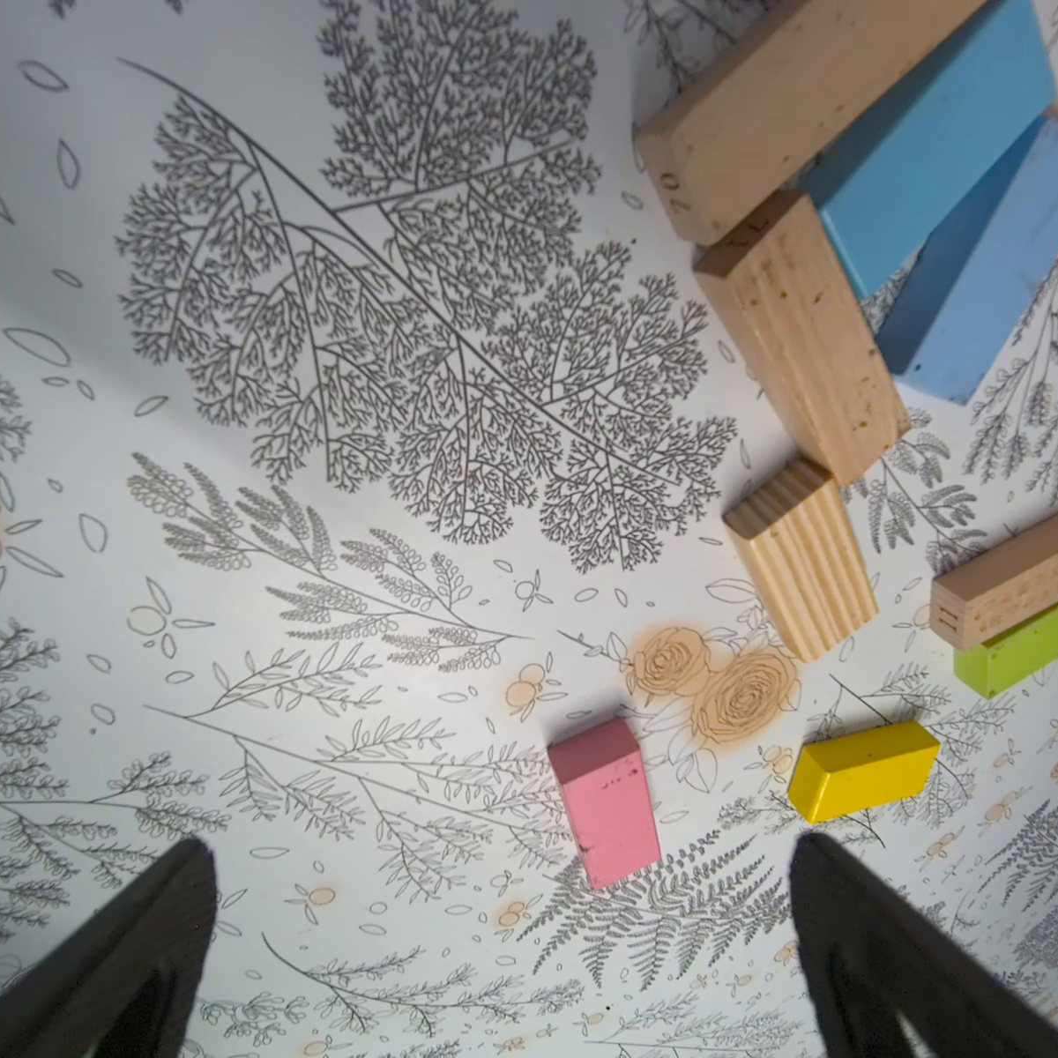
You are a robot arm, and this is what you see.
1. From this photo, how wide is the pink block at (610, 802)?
0.029 metres
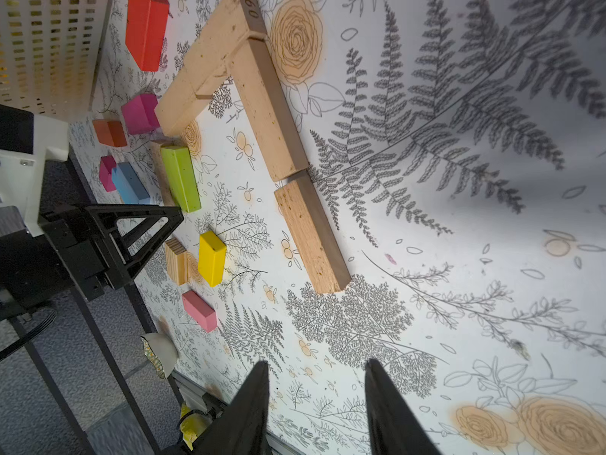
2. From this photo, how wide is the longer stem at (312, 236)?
0.028 metres
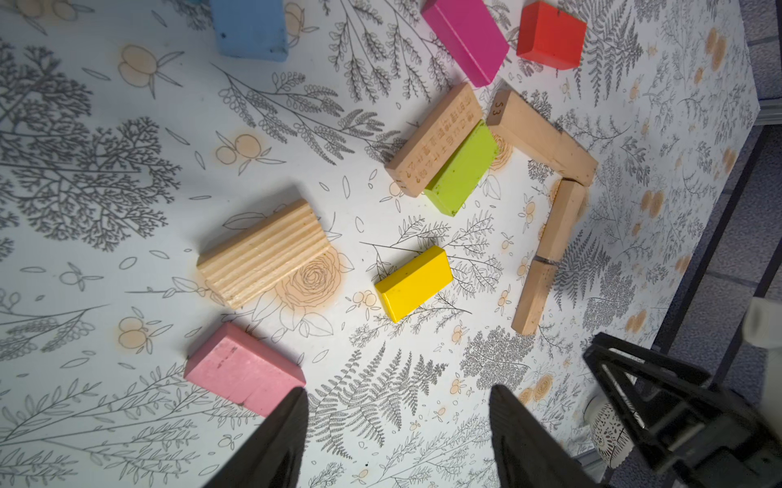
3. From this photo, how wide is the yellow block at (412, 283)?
0.031 metres
